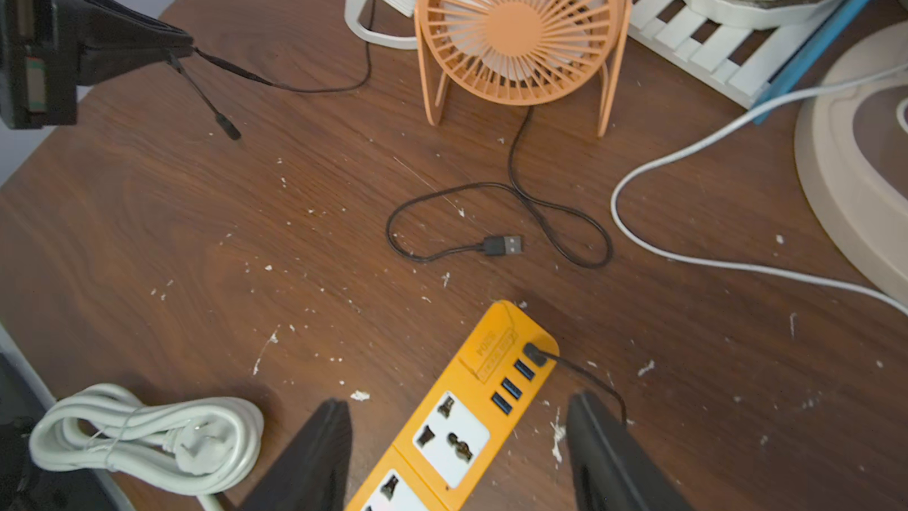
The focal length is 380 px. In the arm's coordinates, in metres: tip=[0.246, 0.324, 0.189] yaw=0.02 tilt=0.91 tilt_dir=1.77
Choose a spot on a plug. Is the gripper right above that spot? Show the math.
Plug: pixel (498, 244)
Spot straight below the gripper: (497, 400)
Gap right in the picture ~ 0.003 m
Gap up in the picture ~ 0.093 m
Picture right, in the arm's axes = (cos(yaw), sin(yaw)) = (cos(0.02), sin(0.02)) = (1.000, 0.020)
Picture up, in the arm's axes = (-sin(yaw), cos(yaw)) = (-0.020, 1.000)
Move = gap right * picture right + gap up * picture up = 0.003 * (1.000, 0.020) + 0.093 * (-0.020, 1.000) = (0.001, 0.093) m
Target = tip + move = (0.246, 0.324) + (0.001, 0.093) = (0.247, 0.417) m
Distance to move = sqrt(0.001**2 + 0.093**2) = 0.093 m
Lined up (within 0.02 m)? 0.093 >= 0.02, so no
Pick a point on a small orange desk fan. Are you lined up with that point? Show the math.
Small orange desk fan: pixel (524, 5)
Spot straight below the gripper: (497, 400)
Gap right in the picture ~ 0.035 m
Gap up in the picture ~ 0.208 m
Picture right, in the arm's axes = (cos(yaw), sin(yaw)) = (cos(0.02), sin(0.02)) = (1.000, 0.020)
Picture up, in the arm's axes = (-sin(yaw), cos(yaw)) = (-0.020, 1.000)
Move = gap right * picture right + gap up * picture up = 0.035 * (1.000, 0.020) + 0.208 * (-0.020, 1.000) = (0.031, 0.209) m
Target = tip + move = (0.246, 0.324) + (0.031, 0.209) = (0.277, 0.533) m
Distance to move = sqrt(0.031**2 + 0.209**2) = 0.211 m
Lined up (within 0.02 m)? 0.211 >= 0.02, so no
